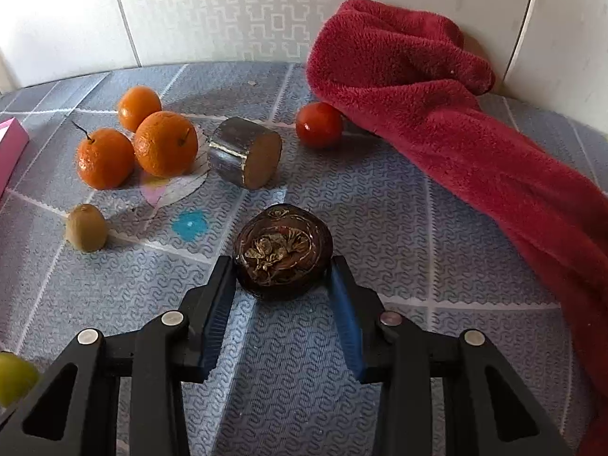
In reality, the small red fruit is 28 millimeters wide.
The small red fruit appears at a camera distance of 166 millimeters.
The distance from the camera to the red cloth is 141 millimeters.
